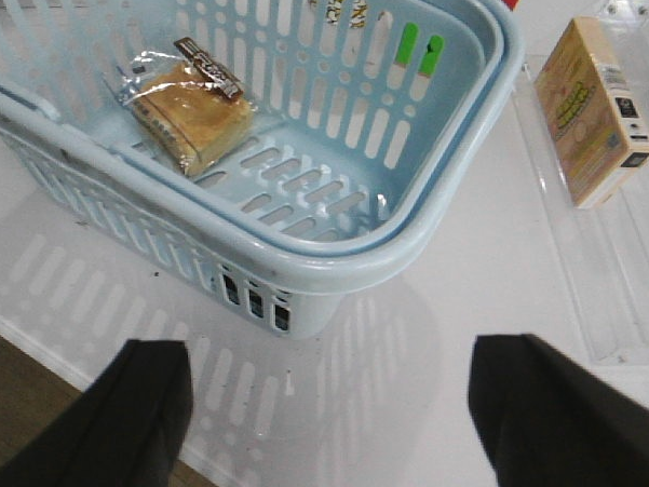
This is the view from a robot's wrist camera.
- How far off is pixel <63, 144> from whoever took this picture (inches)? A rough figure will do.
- 9 in.
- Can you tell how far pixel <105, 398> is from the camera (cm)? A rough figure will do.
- 9 cm.
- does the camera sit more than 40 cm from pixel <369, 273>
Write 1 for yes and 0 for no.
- 0
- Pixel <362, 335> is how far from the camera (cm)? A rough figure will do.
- 40 cm.
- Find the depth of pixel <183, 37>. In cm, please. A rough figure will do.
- 46 cm.
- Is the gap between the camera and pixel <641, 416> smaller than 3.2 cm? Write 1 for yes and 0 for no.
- 0
